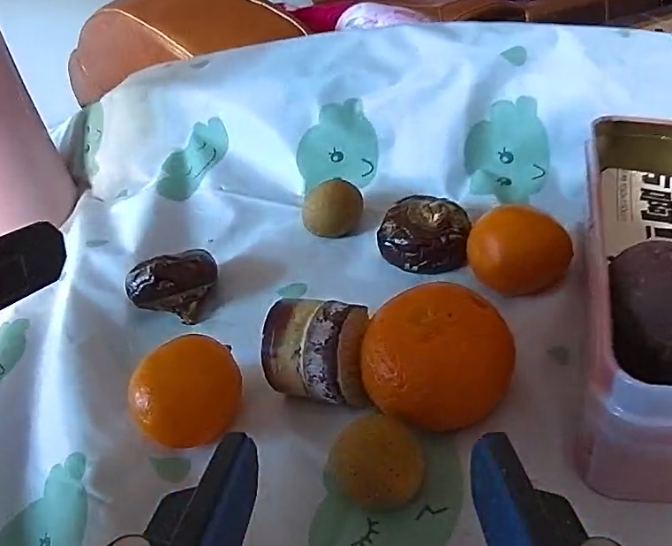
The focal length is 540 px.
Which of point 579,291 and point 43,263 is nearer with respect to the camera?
point 43,263

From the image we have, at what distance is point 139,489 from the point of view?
161 millimetres

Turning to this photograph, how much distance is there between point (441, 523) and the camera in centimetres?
13.7

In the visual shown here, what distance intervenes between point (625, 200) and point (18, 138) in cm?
36.4

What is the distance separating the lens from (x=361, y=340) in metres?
0.167

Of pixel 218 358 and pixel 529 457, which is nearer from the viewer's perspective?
pixel 529 457

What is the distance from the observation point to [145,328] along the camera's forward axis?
0.756 feet

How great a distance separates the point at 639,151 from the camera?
0.698 feet

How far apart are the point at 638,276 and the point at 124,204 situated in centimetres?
28.6

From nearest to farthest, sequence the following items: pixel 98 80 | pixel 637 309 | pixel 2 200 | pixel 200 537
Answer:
pixel 200 537 < pixel 637 309 < pixel 2 200 < pixel 98 80

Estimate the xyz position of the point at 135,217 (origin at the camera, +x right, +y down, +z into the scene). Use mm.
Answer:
(-113, -32, 291)

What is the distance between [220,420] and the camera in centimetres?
17.0

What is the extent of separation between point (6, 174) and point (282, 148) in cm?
18.8

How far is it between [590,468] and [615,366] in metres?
0.039

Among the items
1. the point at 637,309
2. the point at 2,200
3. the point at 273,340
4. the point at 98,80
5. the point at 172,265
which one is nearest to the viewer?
the point at 637,309

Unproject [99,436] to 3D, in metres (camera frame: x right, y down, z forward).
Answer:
(-0.088, 0.059, 0.181)

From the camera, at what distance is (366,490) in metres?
0.138

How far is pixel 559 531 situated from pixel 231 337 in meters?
0.164

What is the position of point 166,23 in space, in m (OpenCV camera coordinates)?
(-0.390, -0.573, 1.109)

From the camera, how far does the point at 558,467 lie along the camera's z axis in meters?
0.142

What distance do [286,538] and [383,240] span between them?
0.126m

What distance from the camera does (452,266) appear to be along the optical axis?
0.219m
